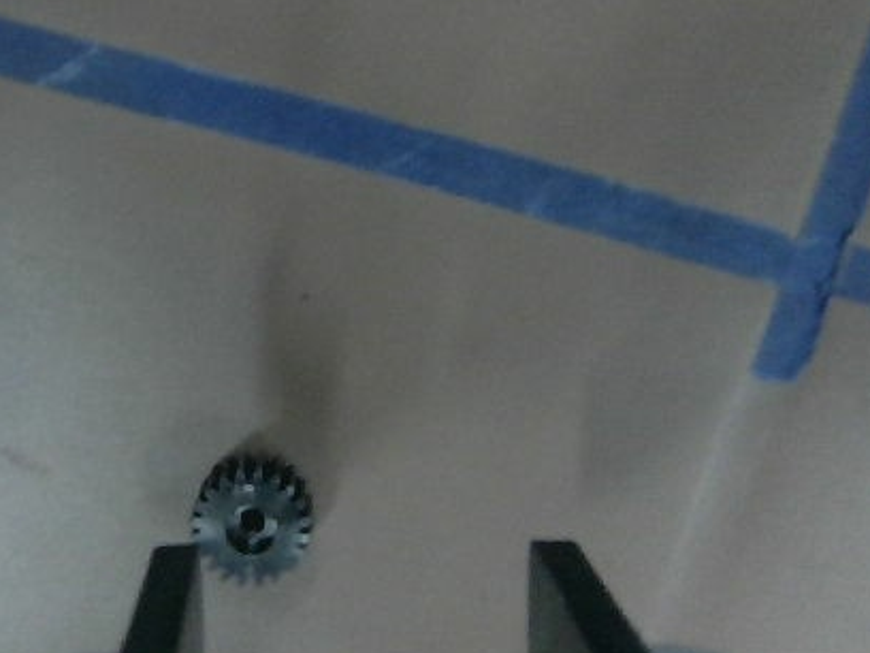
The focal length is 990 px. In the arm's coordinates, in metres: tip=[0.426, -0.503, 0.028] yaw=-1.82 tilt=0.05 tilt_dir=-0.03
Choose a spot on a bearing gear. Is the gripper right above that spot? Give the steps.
Bearing gear: pixel (256, 521)
Where the gripper would land: (353, 524)
Offset right in the picture ≈ -0.019 m
Offset up in the picture ≈ 0.001 m
Picture right, in the arm's axes = (cos(yaw), sin(yaw)) = (cos(-1.82), sin(-1.82)) = (-0.247, -0.969)
Picture up, in the arm's axes = (-sin(yaw), cos(yaw)) = (0.969, -0.247)
Move = offset right · picture right + offset up · picture up = -0.019 · (-0.247, -0.969) + 0.001 · (0.969, -0.247) = (0.006, 0.018) m
Target = tip + move = (0.426, -0.503) + (0.006, 0.018) = (0.432, -0.485) m
Length of the move = √(0.006² + 0.018²) = 0.019 m
Lined up (within 0.02 m)? 0.019 < 0.02, so yes
